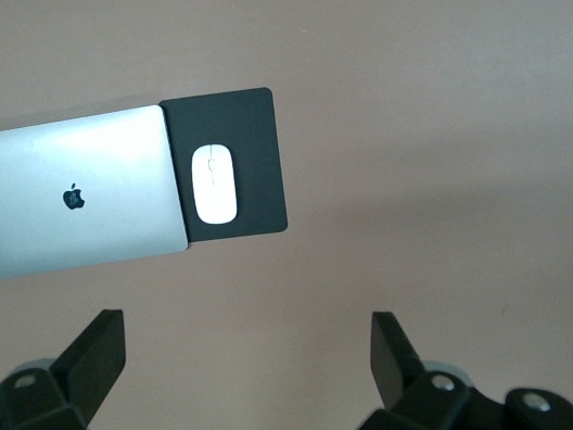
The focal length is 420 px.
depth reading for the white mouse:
585 mm
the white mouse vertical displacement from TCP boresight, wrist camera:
up: 38 mm
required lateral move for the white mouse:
left
